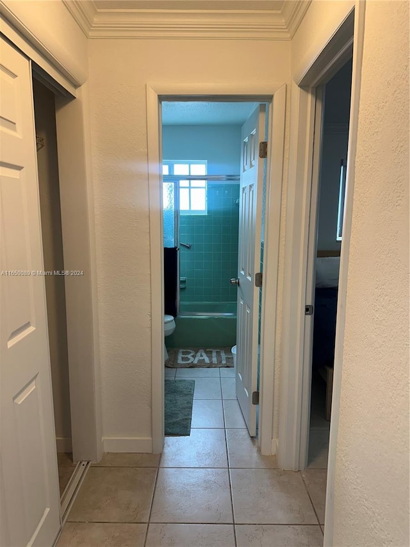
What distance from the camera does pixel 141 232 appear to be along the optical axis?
2025 mm

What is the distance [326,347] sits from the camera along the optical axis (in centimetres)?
275

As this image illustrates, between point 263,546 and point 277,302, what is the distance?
116 centimetres

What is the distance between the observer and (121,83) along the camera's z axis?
189cm

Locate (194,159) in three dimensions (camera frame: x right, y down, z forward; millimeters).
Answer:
(-126, -1352, 4254)

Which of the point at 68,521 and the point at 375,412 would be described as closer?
the point at 375,412

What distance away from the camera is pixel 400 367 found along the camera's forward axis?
844mm

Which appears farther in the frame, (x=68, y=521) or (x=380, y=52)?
(x=68, y=521)

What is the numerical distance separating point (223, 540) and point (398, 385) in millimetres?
1276

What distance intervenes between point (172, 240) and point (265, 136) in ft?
7.74

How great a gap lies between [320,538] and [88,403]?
4.46 ft

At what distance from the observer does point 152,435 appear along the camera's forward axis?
2211mm

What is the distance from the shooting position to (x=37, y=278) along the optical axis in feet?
4.57

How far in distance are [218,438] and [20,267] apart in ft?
5.63

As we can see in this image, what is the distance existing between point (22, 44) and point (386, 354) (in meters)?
1.53

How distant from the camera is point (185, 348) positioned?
3984mm

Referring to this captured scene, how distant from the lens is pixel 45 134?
1.96 m

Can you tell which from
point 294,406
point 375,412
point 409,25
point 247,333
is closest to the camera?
point 409,25

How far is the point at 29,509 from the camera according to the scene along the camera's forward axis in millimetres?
1345

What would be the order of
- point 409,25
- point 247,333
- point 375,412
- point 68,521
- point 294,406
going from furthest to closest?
point 247,333, point 294,406, point 68,521, point 375,412, point 409,25

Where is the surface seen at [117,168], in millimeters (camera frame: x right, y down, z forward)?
(-482, -579, 1966)

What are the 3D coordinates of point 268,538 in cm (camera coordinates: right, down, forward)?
(29, 121, 163)

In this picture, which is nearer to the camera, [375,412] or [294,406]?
[375,412]
